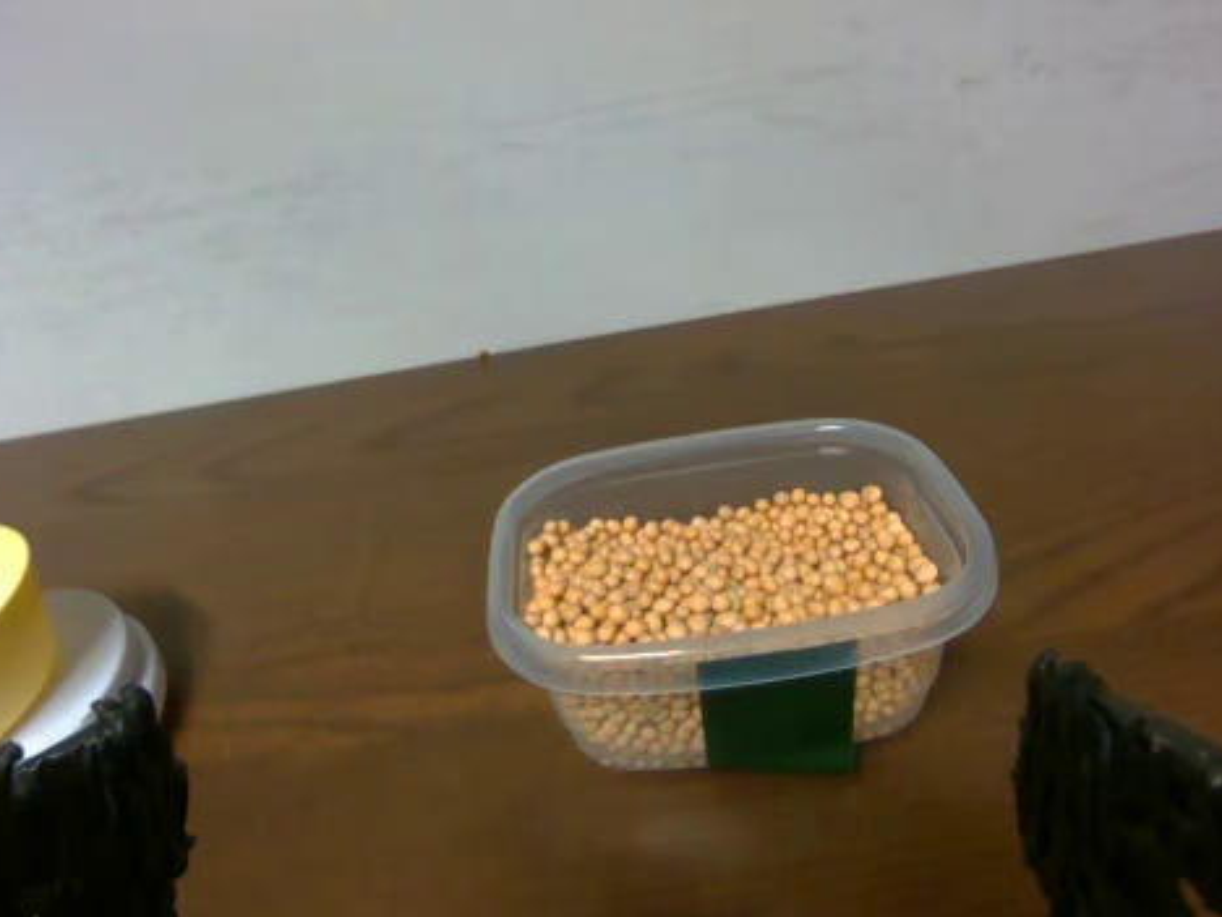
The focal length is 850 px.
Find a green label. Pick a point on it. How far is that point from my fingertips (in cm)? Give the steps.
Where the fingertips would meet: at (574, 776), depth ≈ 9.5 cm
Green label: at (779, 722), depth ≈ 26.1 cm
Ahead = object depth - fingertip depth = 26.1 - 9.5 = 16.6 cm
Right of the fingertips ≈ 6.3 cm
Down from the fingertips ≈ 4.4 cm
Straight-line distance = sqrt(ahead^2 + right^2 + down^2) = sqrt(16.6^2 + 6.3^2 + 4.4^2) = 18.3 cm
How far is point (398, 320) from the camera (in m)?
0.607
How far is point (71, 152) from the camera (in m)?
0.539
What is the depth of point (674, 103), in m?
0.541
